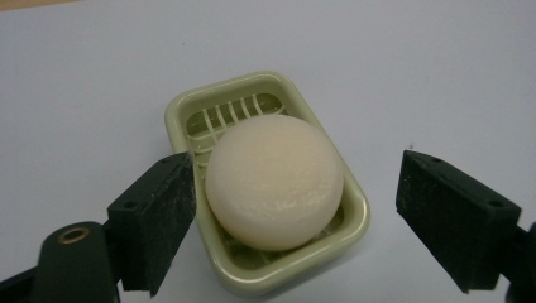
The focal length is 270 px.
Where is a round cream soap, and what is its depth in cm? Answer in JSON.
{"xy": [274, 181], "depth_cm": 12.6}
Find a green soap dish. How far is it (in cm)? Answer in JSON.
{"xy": [354, 213], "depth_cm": 13.9}
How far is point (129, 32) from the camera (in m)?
0.245
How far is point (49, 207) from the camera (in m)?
0.161
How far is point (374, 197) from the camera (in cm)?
17.7
